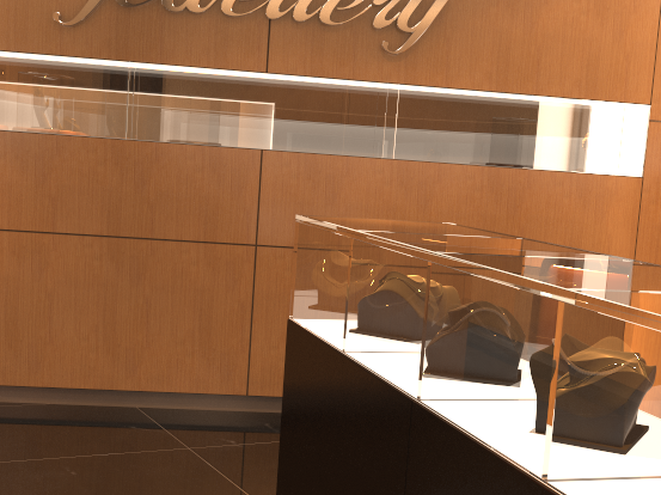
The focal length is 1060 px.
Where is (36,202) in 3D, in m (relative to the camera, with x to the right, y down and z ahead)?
(-1.54, -0.23, 5.60)

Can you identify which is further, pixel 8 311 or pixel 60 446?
pixel 8 311

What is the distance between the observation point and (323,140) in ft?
18.8

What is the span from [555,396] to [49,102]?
4191 millimetres

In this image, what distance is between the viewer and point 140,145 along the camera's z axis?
563 cm

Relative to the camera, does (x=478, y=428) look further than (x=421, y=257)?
No

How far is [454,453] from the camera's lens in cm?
237

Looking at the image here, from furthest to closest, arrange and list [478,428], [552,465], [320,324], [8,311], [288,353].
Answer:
1. [8,311]
2. [288,353]
3. [320,324]
4. [478,428]
5. [552,465]

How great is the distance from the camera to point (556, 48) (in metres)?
5.83

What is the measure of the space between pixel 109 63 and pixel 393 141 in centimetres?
155

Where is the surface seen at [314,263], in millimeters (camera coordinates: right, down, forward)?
(-51, 54, 3530)

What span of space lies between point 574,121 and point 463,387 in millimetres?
3810

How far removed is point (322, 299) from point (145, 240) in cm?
245

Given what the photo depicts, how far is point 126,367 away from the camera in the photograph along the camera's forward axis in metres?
5.73

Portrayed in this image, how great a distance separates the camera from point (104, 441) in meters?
5.10

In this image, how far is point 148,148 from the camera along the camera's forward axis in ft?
18.5

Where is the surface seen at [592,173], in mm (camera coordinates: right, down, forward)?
(1466, -411, 5916)

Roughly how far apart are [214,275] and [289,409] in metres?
2.10

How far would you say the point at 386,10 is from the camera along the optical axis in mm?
5648

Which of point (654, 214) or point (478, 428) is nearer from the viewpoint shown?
point (478, 428)

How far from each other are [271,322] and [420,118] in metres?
1.37

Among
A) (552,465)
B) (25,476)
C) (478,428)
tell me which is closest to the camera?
(552,465)

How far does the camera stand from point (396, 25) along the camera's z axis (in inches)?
225
